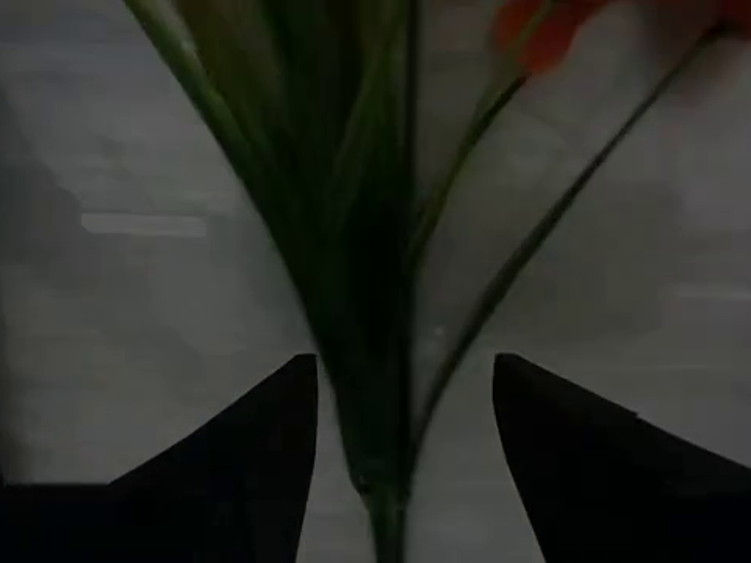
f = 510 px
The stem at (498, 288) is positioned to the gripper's right.
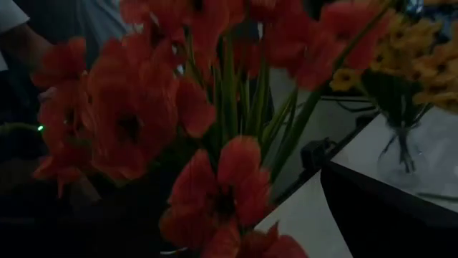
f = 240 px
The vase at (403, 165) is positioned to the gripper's right.
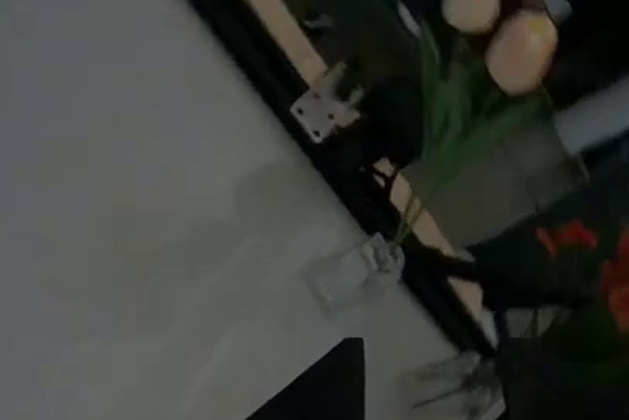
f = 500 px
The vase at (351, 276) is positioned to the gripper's left.
